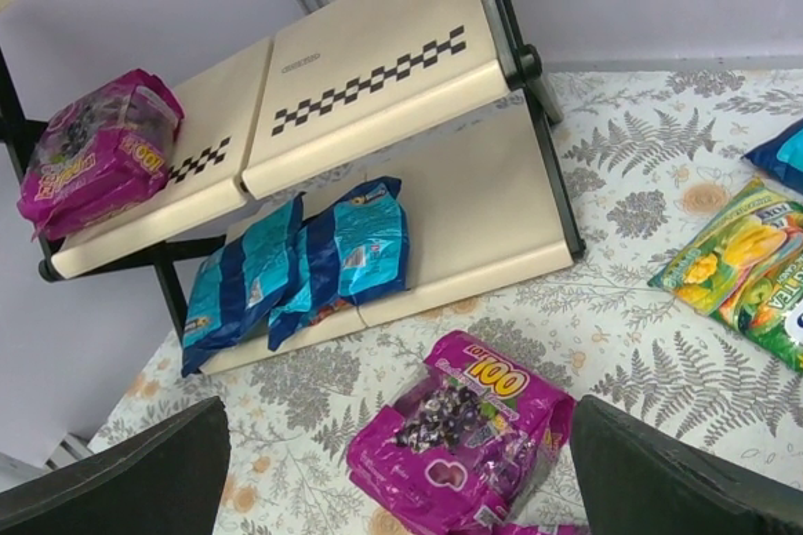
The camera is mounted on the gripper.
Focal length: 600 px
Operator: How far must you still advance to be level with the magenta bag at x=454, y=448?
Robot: 157 millimeters.
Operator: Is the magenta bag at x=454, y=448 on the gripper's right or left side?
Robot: Right.
